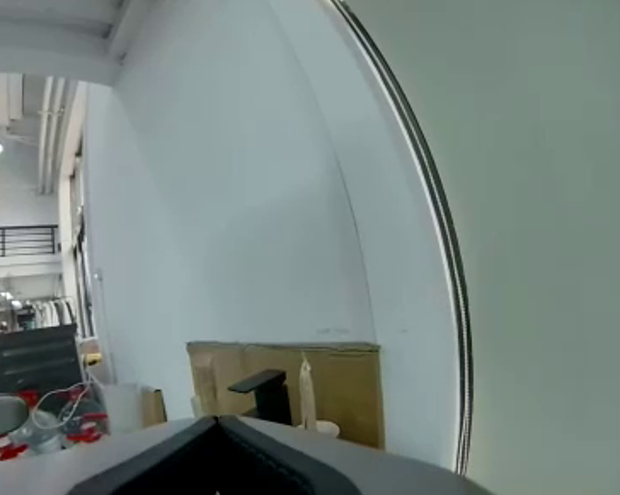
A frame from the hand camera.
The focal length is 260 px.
Query: Would you say the point at (351, 315) or the point at (68, 238) is farther from the camera?
A) the point at (351, 315) B) the point at (68, 238)
Result: B) the point at (68, 238)
Query: Would you say the point at (125, 390) is behind the thin pale stick near (305, 390), depth-wise, from the camera's view?
A) No B) Yes
Result: B) Yes
Query: Estimate the real-world distance between the thin pale stick near (305, 390) and the point at (57, 138).
A) 3031 millimetres B) 10620 millimetres C) 5674 millimetres
Result: C) 5674 millimetres
